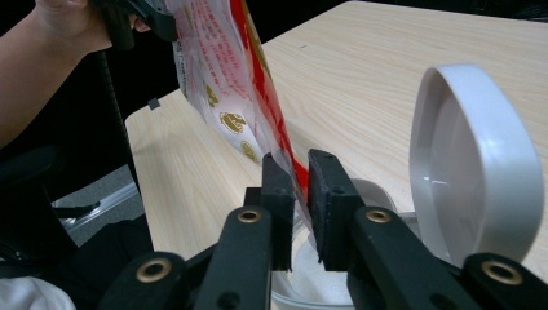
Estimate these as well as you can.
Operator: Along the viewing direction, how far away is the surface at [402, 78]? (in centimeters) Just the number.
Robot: 39.7
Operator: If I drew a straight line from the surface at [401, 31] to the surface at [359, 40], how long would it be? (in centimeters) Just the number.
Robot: 7.1
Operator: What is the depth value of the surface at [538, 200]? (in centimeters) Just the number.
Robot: 6.5
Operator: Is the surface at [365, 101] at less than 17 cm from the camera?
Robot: no
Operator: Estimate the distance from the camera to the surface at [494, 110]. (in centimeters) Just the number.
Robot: 7.5
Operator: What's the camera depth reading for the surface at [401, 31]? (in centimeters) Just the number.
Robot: 49.2
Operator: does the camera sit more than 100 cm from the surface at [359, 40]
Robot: no
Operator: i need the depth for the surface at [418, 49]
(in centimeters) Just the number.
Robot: 43.7
